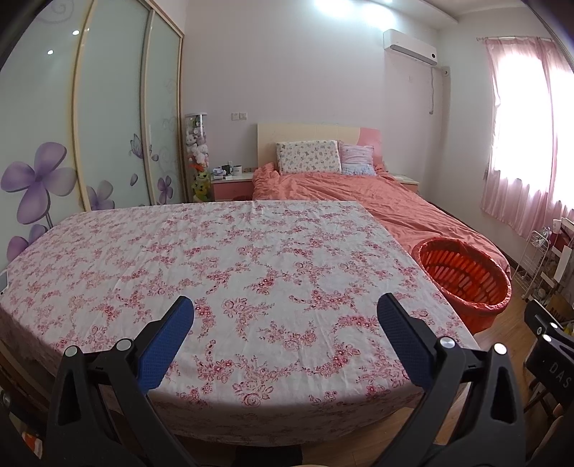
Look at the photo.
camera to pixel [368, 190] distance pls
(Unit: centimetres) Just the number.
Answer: 183.2
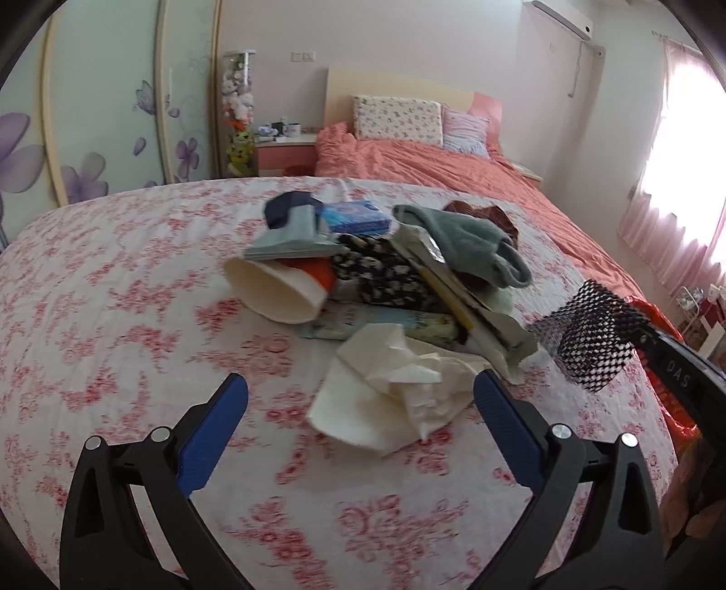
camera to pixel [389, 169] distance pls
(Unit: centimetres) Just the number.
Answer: 129.4
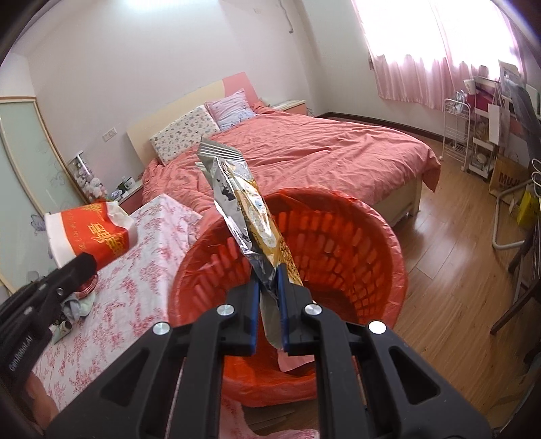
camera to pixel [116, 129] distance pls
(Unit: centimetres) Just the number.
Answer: 167.2
